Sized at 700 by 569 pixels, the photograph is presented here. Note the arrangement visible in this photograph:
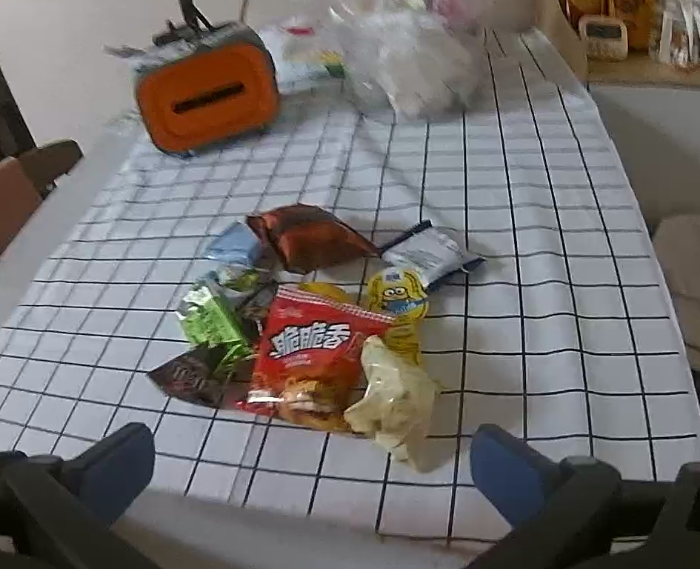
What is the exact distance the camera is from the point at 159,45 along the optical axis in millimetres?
716

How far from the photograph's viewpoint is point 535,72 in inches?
30.58

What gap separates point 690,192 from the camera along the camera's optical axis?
80.5 cm

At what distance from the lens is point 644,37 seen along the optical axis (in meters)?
0.725

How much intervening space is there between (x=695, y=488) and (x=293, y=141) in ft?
2.316

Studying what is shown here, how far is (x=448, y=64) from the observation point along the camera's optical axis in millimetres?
658

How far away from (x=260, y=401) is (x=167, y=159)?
0.496 meters

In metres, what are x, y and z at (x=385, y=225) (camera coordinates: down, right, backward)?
(-0.060, 0.036, -0.561)

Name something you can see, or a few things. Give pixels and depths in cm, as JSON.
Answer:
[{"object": "dark wrapper", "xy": [193, 378], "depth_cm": 41.3}, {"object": "pale crumpled packet", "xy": [392, 396], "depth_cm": 34.4}, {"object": "red snack bag", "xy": [312, 360], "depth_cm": 39.2}, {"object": "white-and-blue packet", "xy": [430, 252], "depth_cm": 49.4}, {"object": "brown foil bag", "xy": [308, 238], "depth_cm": 48.8}, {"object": "light blue packet", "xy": [230, 241], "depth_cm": 56.3}]

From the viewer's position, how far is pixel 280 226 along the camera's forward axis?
1.606 feet

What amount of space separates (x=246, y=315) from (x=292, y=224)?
0.300ft

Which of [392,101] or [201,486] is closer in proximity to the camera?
[201,486]

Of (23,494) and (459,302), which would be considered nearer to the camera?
(23,494)

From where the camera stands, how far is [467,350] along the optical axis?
42.8 centimetres

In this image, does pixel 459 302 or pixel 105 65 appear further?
pixel 105 65

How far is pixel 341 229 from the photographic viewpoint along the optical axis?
506 mm

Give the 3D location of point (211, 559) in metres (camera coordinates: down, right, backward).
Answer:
(0.165, -0.081, -0.293)

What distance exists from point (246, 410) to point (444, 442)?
0.149 meters
